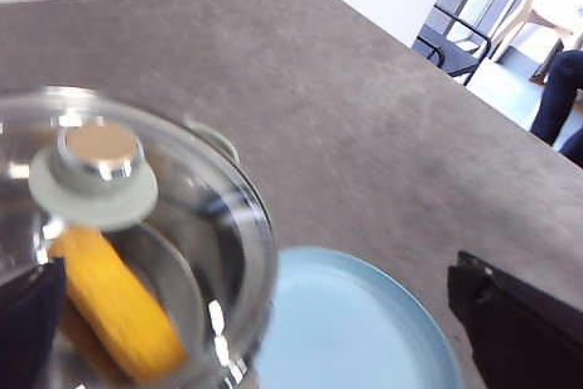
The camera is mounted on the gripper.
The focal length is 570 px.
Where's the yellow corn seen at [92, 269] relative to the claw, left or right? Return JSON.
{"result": "left"}

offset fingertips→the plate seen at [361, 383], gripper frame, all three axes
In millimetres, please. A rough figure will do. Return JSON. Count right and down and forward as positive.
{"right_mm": 82, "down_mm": 266, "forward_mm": 261}

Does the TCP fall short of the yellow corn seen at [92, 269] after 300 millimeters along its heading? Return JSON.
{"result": false}

